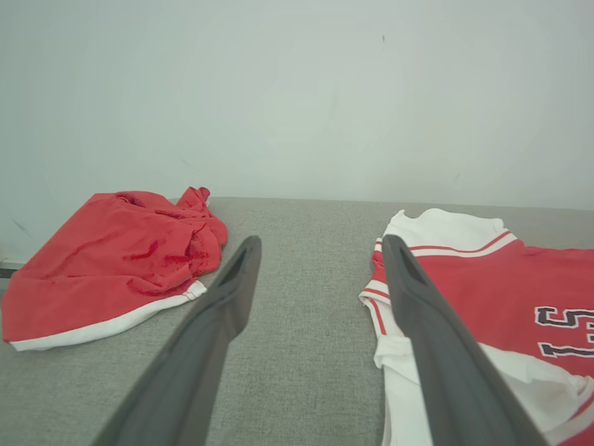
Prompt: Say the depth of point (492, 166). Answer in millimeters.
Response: Roughly 593 mm.

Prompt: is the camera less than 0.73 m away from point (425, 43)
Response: Yes.

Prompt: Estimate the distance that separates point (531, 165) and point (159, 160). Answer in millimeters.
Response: It comes to 786 mm.

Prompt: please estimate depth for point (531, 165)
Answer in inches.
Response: Looks like 22.9 in.

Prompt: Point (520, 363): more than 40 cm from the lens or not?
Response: No.

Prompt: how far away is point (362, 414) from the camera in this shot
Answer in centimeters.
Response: The camera is 18.7 cm from point (362, 414).

